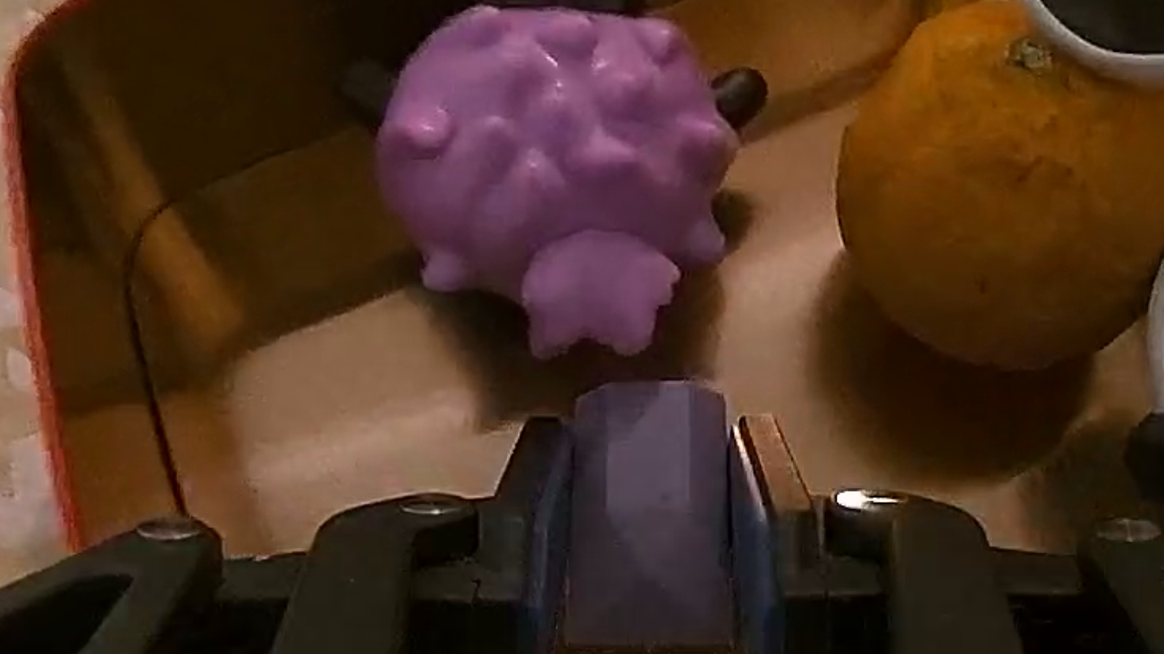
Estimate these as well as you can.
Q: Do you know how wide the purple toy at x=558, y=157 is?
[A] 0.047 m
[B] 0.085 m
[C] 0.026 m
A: A
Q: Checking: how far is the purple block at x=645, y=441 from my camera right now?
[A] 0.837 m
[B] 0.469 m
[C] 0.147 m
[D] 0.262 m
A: C
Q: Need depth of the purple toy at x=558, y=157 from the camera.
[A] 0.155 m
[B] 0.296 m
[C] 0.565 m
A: A
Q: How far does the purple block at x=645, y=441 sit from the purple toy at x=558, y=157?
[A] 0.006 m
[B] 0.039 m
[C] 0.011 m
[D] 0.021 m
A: B
